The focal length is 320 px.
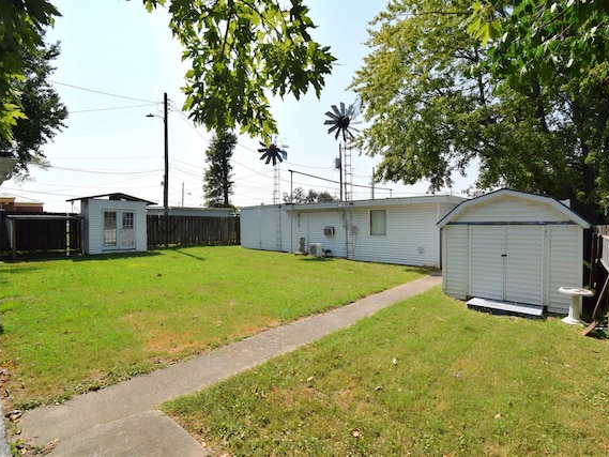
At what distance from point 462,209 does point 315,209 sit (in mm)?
9755

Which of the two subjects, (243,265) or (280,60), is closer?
(280,60)

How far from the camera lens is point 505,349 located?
4.47 m

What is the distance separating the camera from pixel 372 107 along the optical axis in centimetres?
1605

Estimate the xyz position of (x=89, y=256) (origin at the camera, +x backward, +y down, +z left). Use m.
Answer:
(-14.67, 1.27, 9.77)

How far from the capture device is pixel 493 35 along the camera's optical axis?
2477 millimetres

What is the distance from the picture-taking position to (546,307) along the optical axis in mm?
6516

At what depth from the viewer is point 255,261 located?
45.6ft

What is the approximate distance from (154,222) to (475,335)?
58.9 feet

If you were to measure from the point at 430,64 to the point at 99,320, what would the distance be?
48.5 ft

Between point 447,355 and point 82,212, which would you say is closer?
point 447,355

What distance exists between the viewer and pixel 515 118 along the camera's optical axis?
41.1 ft

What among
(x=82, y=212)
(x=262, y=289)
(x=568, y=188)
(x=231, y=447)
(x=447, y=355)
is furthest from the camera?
(x=82, y=212)

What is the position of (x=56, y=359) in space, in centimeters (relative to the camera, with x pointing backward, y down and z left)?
(-395, 160, 304)

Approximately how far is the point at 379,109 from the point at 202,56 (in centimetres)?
1402

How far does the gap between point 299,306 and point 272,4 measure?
5250 millimetres

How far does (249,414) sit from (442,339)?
3.19 metres

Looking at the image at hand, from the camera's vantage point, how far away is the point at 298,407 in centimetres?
301

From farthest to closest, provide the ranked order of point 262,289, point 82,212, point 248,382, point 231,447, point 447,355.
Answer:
point 82,212 > point 262,289 > point 447,355 > point 248,382 > point 231,447

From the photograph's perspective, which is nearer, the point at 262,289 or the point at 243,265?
the point at 262,289

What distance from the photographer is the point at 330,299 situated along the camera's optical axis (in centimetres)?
720

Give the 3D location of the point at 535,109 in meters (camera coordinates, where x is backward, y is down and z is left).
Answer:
(-11.61, -4.26, -8.29)

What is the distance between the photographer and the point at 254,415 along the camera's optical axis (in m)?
2.86
